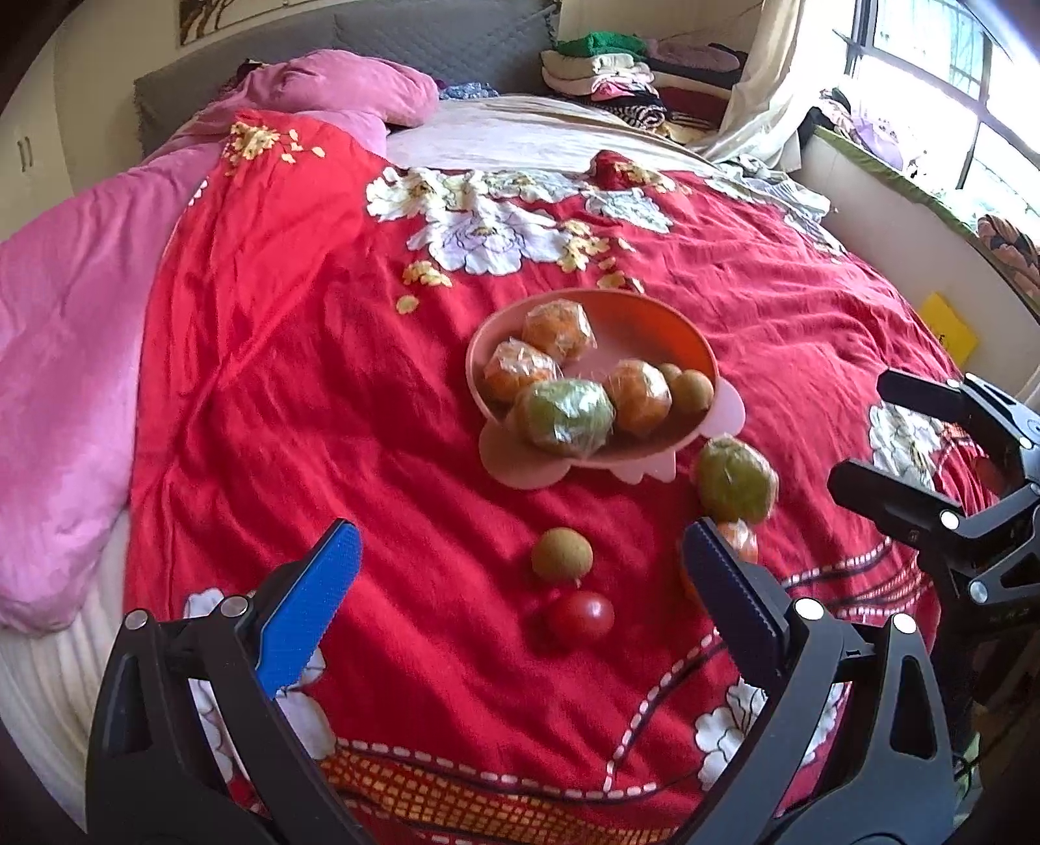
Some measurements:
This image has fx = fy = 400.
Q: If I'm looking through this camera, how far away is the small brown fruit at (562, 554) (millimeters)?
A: 163
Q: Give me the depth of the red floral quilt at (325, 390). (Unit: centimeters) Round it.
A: 23
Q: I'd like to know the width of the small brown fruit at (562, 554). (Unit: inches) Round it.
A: 1
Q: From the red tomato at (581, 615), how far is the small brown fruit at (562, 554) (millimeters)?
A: 28
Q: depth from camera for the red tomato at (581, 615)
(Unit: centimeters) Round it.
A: 15
